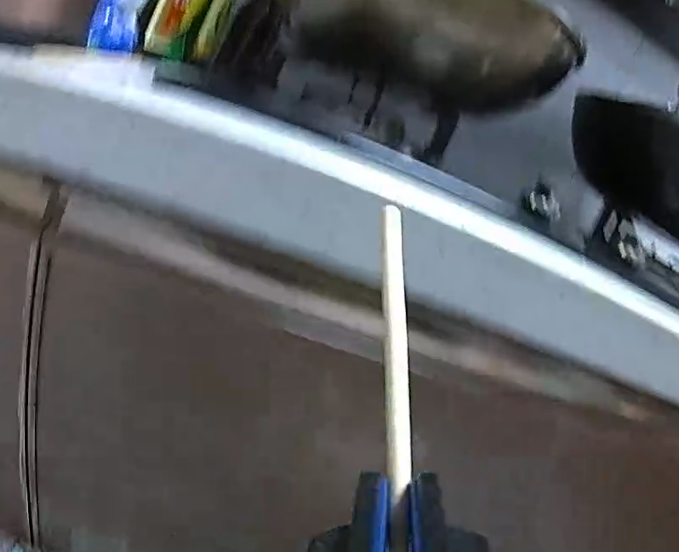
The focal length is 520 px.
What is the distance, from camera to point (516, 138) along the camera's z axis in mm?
795

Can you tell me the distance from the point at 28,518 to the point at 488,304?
36.0 centimetres

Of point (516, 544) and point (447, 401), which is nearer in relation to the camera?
point (447, 401)

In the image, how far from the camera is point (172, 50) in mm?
563

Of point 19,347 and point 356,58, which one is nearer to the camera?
point 19,347

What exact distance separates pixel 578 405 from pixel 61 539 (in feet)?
1.26

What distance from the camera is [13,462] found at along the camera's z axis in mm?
296

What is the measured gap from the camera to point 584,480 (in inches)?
12.31

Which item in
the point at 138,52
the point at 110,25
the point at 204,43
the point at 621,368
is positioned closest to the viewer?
the point at 621,368

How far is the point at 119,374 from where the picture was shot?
10.76 inches

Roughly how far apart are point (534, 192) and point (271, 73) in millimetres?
428

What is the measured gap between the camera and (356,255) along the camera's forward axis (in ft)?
0.81

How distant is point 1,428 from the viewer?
28.6 cm

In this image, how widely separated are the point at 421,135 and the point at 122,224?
15.21 inches

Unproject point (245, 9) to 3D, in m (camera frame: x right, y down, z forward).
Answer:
(-0.139, -0.376, 0.663)

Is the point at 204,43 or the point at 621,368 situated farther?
the point at 204,43

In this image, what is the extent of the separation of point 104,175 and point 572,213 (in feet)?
2.62

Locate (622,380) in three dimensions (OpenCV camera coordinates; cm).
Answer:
(17.1, 6.0, 27.9)

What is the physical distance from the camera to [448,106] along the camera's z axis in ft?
1.64

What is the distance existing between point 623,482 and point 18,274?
418mm

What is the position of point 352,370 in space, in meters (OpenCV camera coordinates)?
(0.007, 0.050, 0.275)

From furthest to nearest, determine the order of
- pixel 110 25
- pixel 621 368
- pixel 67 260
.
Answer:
pixel 110 25
pixel 621 368
pixel 67 260

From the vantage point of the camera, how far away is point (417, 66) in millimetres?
446
